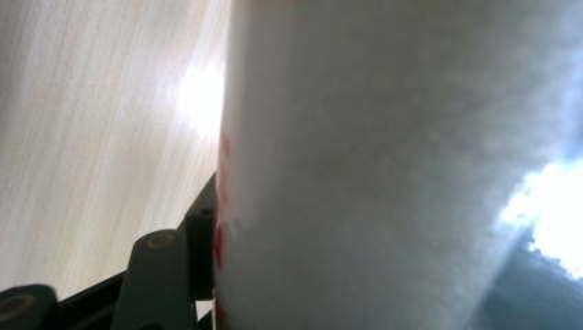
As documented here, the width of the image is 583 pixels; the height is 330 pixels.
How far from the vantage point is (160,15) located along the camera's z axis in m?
0.18

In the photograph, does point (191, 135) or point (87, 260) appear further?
point (191, 135)

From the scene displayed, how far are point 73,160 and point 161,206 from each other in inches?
3.75

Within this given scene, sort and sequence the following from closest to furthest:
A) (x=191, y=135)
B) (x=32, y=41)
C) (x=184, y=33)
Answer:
1. (x=32, y=41)
2. (x=184, y=33)
3. (x=191, y=135)

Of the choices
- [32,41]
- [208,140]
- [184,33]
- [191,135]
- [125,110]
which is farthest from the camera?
[208,140]

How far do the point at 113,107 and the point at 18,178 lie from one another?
5.7 centimetres

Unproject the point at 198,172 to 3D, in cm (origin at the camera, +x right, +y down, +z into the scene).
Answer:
(-8.7, 0.7, 28.3)

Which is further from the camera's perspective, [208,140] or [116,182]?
[208,140]

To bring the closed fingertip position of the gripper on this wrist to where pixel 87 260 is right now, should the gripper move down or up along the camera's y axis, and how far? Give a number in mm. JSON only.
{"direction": "down", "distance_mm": 53}

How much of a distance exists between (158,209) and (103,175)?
71 millimetres

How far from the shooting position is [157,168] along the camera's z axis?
0.22m

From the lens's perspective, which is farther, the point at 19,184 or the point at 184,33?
the point at 184,33

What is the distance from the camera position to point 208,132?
11.00 inches

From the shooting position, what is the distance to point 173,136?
229 millimetres

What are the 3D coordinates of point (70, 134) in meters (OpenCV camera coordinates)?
(-0.110, -0.015, 0.148)

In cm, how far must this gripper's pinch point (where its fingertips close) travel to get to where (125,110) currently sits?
13.1

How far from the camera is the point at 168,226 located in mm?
260

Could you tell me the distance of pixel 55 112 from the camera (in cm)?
13.8

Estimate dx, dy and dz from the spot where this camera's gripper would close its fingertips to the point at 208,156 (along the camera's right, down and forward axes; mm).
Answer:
(-90, -15, 181)

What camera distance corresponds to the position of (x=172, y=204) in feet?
0.84

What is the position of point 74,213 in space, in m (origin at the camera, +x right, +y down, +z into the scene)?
(-0.120, 0.027, 0.164)

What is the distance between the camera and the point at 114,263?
0.21 metres

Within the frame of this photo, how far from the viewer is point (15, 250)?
0.459 ft

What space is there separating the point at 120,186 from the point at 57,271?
0.06 meters

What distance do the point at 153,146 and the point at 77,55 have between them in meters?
0.08

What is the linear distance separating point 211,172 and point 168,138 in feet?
0.29
